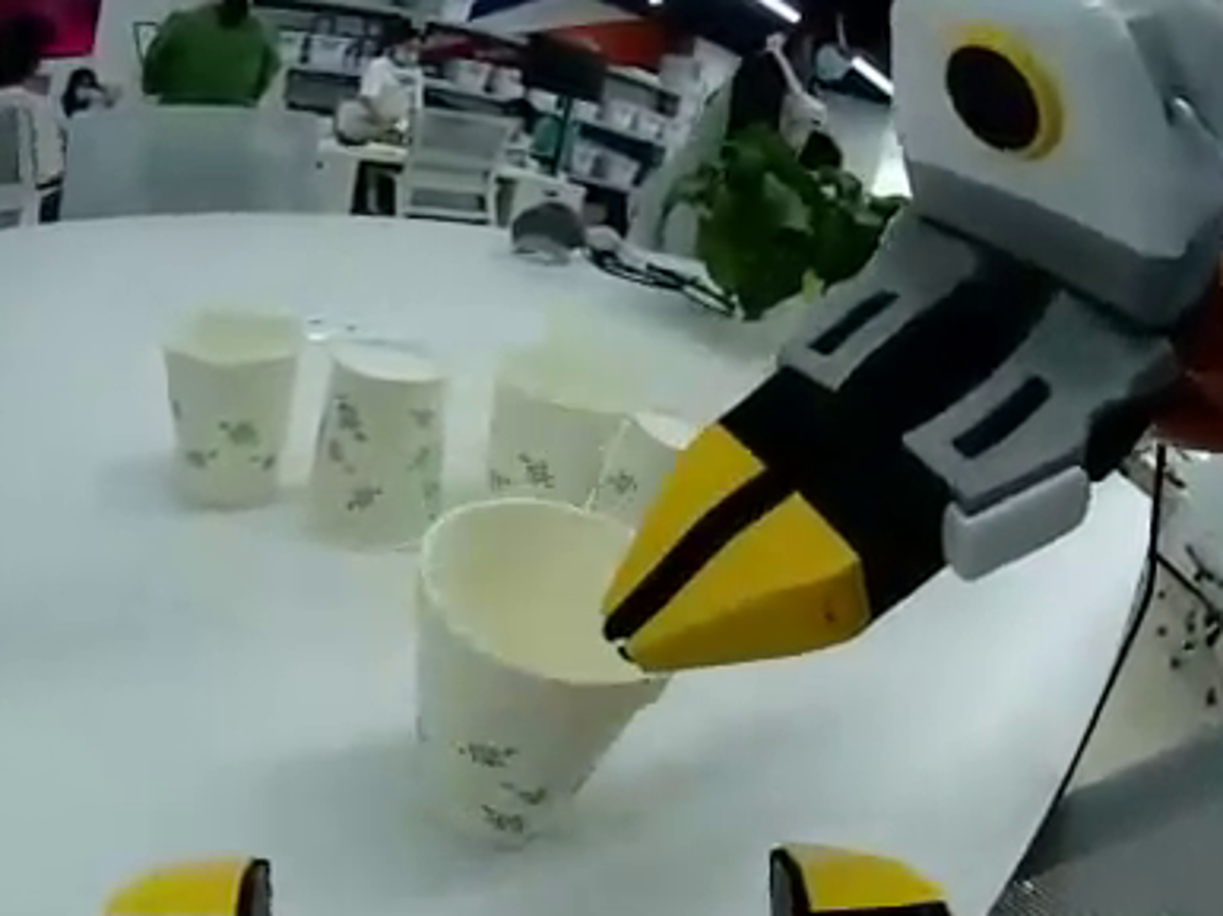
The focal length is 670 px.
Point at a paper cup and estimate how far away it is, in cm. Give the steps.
Location: (375, 489)
Opposite edges: (317, 439), (443, 451)
Apparent size = sqrt((443 - 317)^2 + (451 - 439)^2) = 127 px
Physical size ≈ 5.9 cm
Distance from the camera = focal length * physical size / apparent size = 670 * 5.9 / 127 = 31.1 cm
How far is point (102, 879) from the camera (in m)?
0.16
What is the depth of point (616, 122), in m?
5.00
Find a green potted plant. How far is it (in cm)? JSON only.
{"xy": [790, 226], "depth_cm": 67.4}
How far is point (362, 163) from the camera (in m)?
2.70
